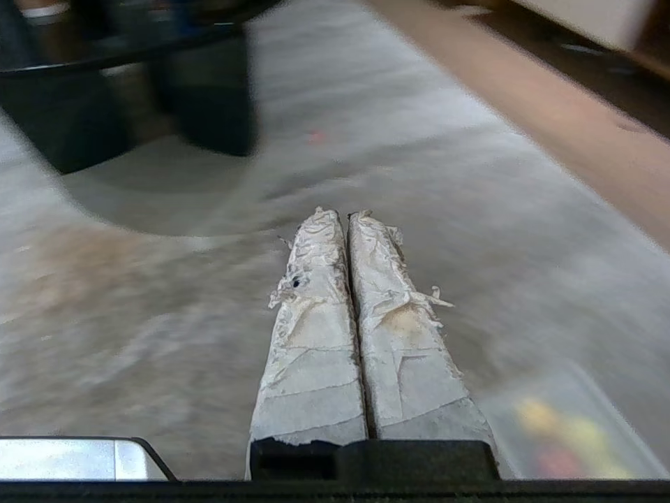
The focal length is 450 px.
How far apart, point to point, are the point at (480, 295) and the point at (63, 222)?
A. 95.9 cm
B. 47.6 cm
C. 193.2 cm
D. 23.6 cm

A

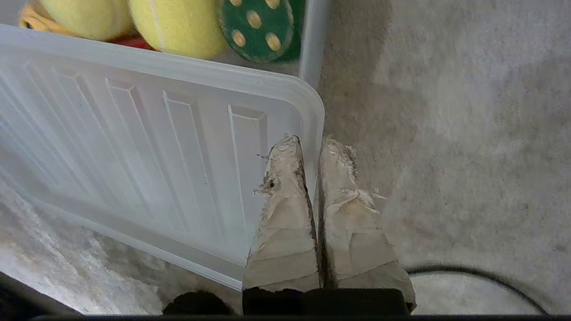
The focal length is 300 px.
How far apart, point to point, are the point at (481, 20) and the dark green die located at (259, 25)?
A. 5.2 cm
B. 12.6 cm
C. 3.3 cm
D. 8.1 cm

B

